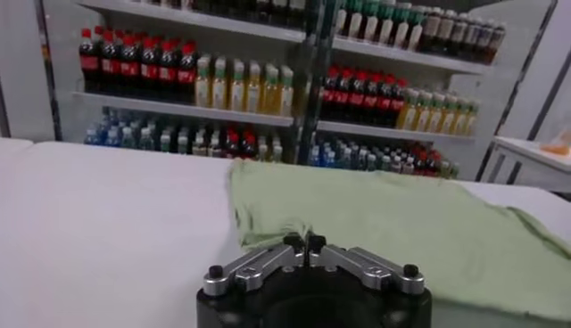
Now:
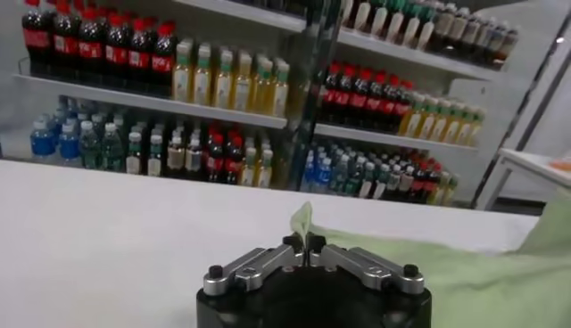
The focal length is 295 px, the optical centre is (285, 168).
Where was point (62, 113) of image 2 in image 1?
[107, 122]
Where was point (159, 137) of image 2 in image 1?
[185, 138]
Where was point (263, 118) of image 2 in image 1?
[272, 118]
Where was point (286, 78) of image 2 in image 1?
[291, 83]
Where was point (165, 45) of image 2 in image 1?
[188, 61]
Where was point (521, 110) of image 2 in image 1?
[511, 99]
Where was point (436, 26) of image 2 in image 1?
[425, 28]
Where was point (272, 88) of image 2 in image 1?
[279, 92]
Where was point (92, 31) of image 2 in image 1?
[130, 53]
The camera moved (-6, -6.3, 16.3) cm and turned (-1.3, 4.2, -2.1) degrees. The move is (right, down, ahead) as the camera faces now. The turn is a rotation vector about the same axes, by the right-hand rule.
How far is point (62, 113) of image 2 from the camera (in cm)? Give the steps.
In image 1: (107, 122)
Lens distortion: small
Corrected for the turn = (107, 122) rotated by (1.3, -4.2, 2.1) degrees = (77, 105)
Disparity in x = 77 - 62 = 15 px
Pixels from centre = 77 - 285 = -208 px
Depth = (focal length * move right - pixels from centre * move ahead) / disparity = (295 * (-6) - (-208) * 16.3) / 15 = (-1770 - (-3390.4)) / 15 = 1620.4 / 15 = 108.0 cm
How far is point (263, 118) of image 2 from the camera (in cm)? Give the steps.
In image 1: (272, 118)
Lens distortion: small
Corrected for the turn = (272, 118) rotated by (1.3, -4.2, 2.1) degrees = (252, 110)
Disparity in x = 252 - 263 = -11 px
Pixels from centre = 252 - 285 = -33 px
Depth = (focal length * move right - pixels from centre * move ahead) / disparity = (295 * (-6) - (-33) * 16.3) / (-11) = (-1770 - (-537.9)) / (-11) = -1232.1 / (-11) = 112.0 cm
